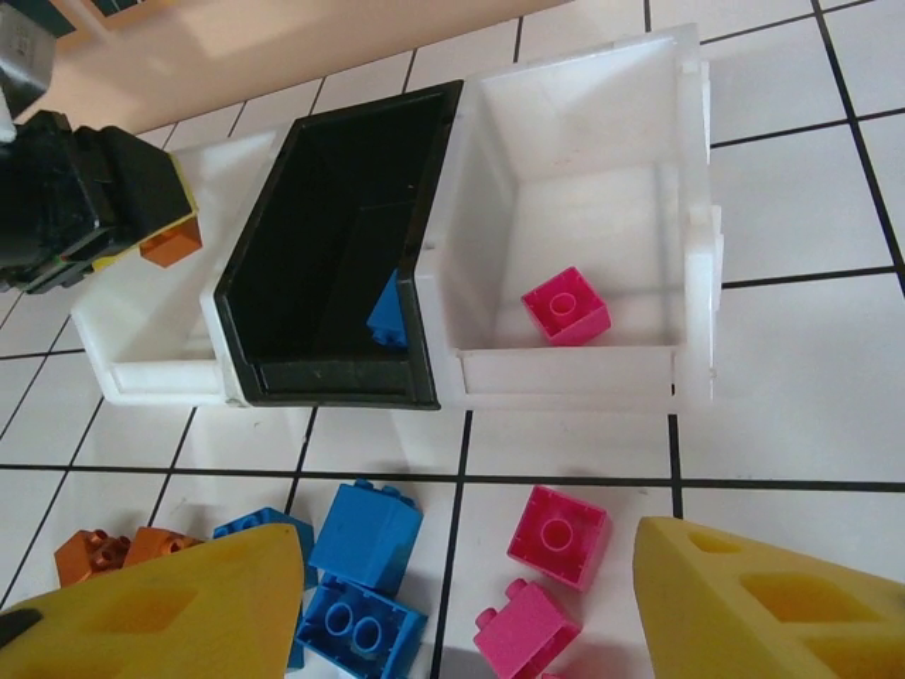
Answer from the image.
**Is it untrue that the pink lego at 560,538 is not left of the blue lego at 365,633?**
no

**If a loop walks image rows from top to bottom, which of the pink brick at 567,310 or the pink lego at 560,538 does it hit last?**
the pink lego

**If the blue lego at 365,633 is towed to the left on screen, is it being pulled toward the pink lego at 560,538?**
no

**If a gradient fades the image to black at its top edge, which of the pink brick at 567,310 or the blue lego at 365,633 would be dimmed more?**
the pink brick

